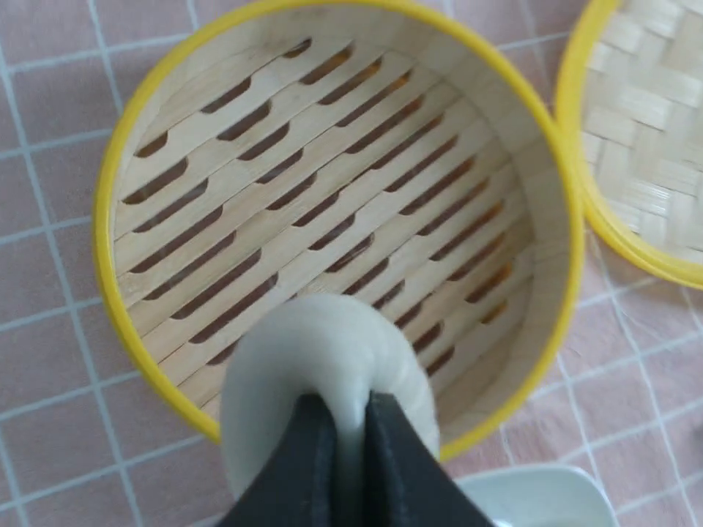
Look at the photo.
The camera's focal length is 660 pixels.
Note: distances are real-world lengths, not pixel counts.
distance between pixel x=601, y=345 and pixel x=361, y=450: 32.5 cm
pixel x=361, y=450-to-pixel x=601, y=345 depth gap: 29.1 cm
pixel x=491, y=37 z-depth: 39.3 cm
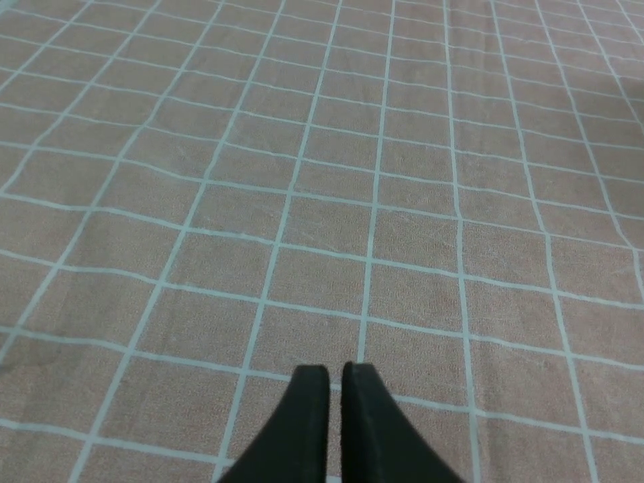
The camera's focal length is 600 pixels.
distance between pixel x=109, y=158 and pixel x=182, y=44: 15.0 cm
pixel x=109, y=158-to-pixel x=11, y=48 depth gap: 7.4 cm
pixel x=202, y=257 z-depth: 29.8 cm
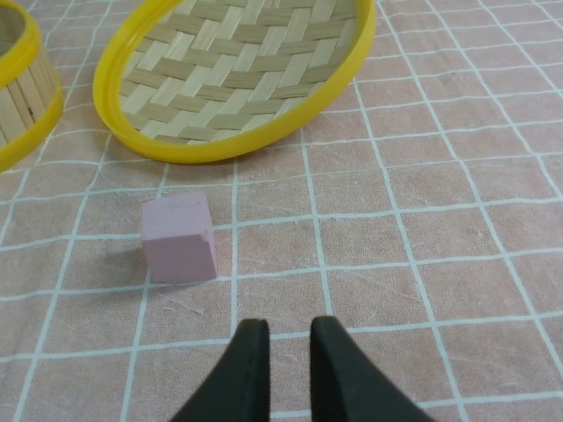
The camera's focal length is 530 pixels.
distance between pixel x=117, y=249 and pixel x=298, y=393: 13.9 cm
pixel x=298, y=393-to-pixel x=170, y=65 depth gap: 21.3 cm
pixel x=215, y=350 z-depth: 25.1 cm
